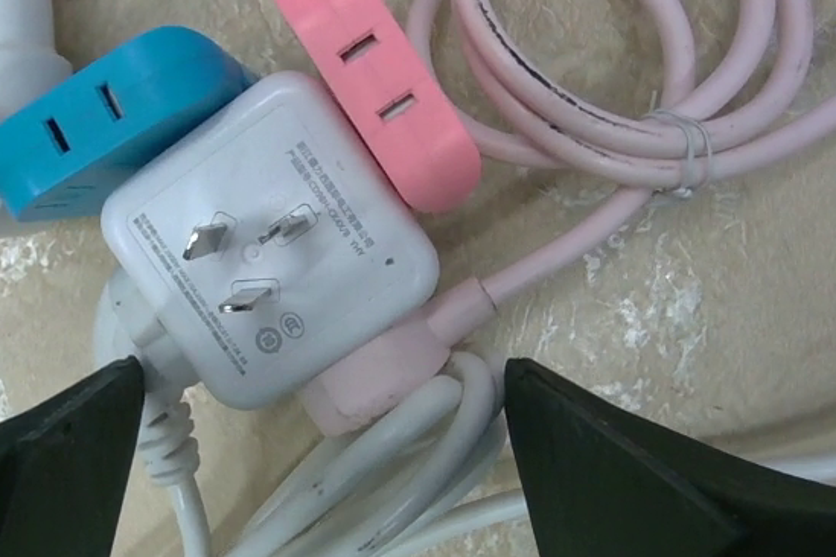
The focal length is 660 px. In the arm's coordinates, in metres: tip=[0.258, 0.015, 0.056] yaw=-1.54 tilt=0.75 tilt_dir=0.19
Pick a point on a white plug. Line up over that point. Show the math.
White plug: at (268, 241)
Spot straight below the gripper: (323, 378)
Offset right in the picture ≈ -0.009 m
Offset up in the picture ≈ 0.031 m
Picture right, in the arm's axes = (cos(yaw), sin(yaw)) = (cos(-1.54), sin(-1.54)) = (0.031, -1.000)
Picture up, in the arm's axes = (-sin(yaw), cos(yaw)) = (1.000, 0.031)
Move = offset right × picture right + offset up × picture up = -0.009 × (0.031, -1.000) + 0.031 × (1.000, 0.031) = (0.031, 0.010) m
Goal = tip + move = (0.258, 0.015) + (0.031, 0.010) = (0.289, 0.025) m
Length of the move = √(0.031² + 0.010²) = 0.033 m
Lined up to begin with (within 0.02 m)? 0.033 ≥ 0.02, so no
